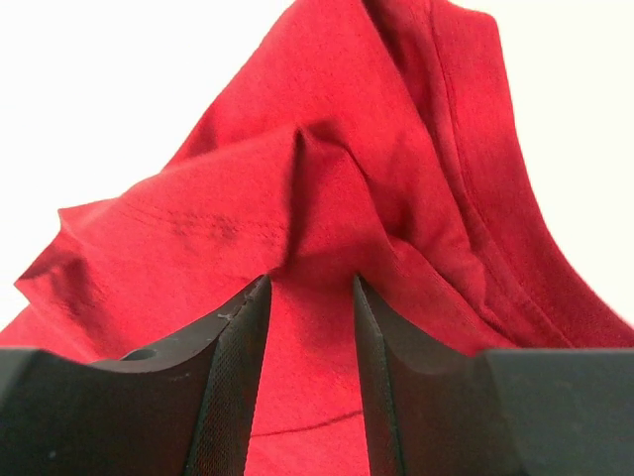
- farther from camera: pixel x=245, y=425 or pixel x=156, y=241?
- Pixel x=156, y=241.
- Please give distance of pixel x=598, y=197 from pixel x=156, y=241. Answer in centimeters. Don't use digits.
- Sixteen centimetres.
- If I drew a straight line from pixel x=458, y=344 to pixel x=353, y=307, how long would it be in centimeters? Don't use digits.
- Four centimetres.
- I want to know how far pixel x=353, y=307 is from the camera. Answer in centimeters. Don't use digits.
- Fourteen centimetres.
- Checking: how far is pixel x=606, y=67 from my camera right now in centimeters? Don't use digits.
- Twelve centimetres.
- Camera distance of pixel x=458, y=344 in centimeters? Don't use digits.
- Fourteen centimetres.
